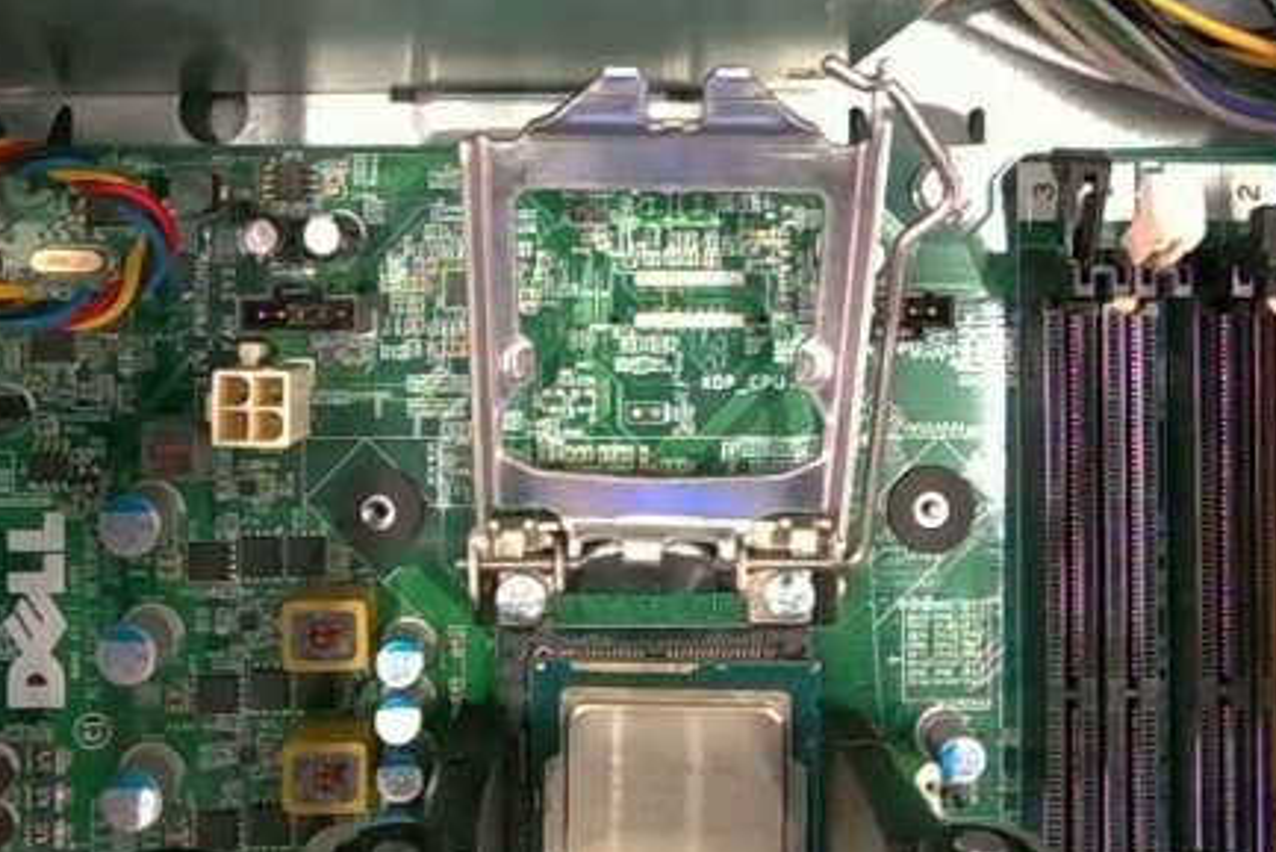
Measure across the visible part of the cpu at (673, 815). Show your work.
Actual span ≈ 2.9 cm
Edges: (564, 815), (788, 815)
Span in the image = 788 - 564 = 224 px
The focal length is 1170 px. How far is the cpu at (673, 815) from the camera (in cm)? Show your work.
Distance = focal length · actual span / span in the image = 1170 · 2.9 / 224 = 15.1 cm
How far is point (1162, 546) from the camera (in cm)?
15.7
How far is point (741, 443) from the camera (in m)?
0.16
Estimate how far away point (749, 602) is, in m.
0.16
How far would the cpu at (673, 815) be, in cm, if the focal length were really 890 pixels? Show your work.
Distance = focal length · actual span / span in the image = 890 · 2.9 / 224 = 11.5 cm
